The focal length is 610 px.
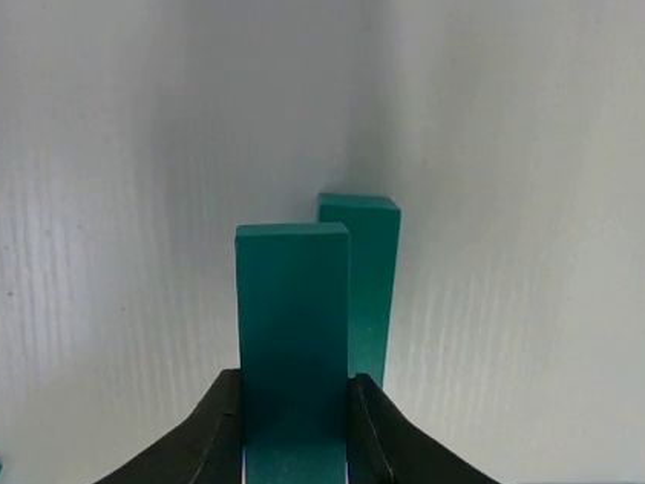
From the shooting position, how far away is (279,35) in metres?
0.192

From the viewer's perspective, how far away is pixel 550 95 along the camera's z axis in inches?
7.84

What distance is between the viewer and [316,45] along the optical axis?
0.193 meters

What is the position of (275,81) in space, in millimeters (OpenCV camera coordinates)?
(-15, -50, 194)

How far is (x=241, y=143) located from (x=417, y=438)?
12.6cm

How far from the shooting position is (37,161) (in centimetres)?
19.7

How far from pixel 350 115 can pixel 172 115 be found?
57mm

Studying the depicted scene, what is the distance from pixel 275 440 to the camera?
14.2cm

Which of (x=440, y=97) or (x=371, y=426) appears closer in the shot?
(x=371, y=426)

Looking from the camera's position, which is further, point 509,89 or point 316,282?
point 509,89

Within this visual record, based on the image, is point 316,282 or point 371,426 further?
point 316,282

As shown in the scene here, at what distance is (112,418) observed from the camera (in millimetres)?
218

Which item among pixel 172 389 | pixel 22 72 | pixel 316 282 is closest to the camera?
pixel 316 282

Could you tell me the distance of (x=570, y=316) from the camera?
216mm

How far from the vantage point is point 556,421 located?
0.740ft

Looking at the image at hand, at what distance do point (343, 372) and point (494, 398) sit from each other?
105 mm

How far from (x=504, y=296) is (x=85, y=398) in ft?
0.514

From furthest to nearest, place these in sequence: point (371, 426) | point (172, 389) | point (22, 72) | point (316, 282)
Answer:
point (172, 389)
point (22, 72)
point (316, 282)
point (371, 426)

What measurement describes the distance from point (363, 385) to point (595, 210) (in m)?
0.121

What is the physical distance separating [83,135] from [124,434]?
0.109 meters

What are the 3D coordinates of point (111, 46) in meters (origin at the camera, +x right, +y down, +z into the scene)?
(-0.065, -0.060, 0.190)

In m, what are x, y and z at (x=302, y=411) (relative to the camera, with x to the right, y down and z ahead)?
(-0.005, 0.040, 0.141)

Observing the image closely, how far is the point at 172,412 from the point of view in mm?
218
